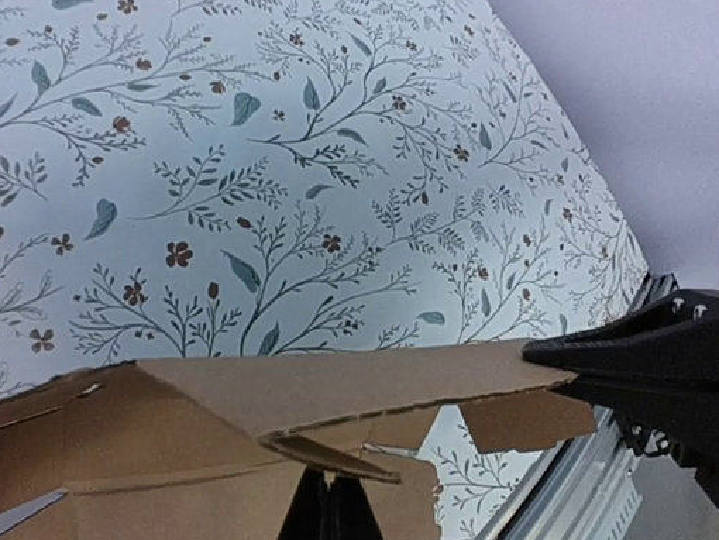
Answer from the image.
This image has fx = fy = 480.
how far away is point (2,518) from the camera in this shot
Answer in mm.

170mm

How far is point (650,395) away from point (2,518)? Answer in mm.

279mm

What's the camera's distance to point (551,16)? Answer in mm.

584mm

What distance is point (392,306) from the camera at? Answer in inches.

13in

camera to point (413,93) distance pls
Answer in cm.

42cm

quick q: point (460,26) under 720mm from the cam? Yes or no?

Yes

